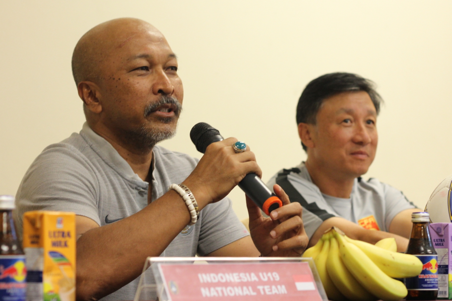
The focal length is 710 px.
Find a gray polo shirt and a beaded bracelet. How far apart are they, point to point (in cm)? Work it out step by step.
Gray polo shirt: pixel (353, 208), depth ≈ 210.1 cm
Beaded bracelet: pixel (187, 201), depth ≈ 125.0 cm
Gap in the image plane ≈ 45.5 cm
Depth gap = 210.1 - 125.0 = 85.1 cm
Distance = √(gap in the image plane² + depth gap²) = √(45.5² + 85.1²) = 96.5 cm
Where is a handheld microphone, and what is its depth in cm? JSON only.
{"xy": [247, 181], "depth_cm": 127.1}
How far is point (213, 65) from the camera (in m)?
2.321
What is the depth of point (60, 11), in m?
2.073
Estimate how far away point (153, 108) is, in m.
1.497
